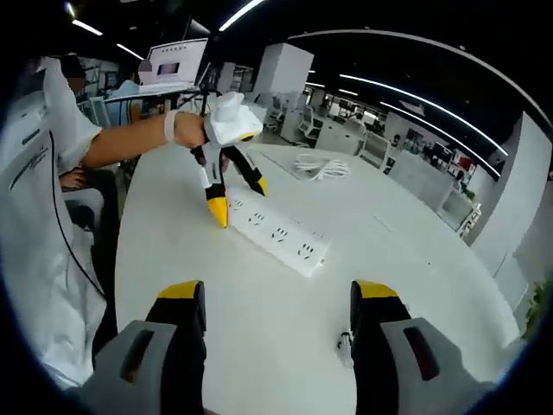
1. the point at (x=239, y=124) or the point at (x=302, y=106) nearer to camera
The point at (x=239, y=124).
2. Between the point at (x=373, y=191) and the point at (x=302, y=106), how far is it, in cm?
362.6 cm.
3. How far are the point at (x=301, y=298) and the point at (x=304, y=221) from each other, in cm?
16.9 cm.
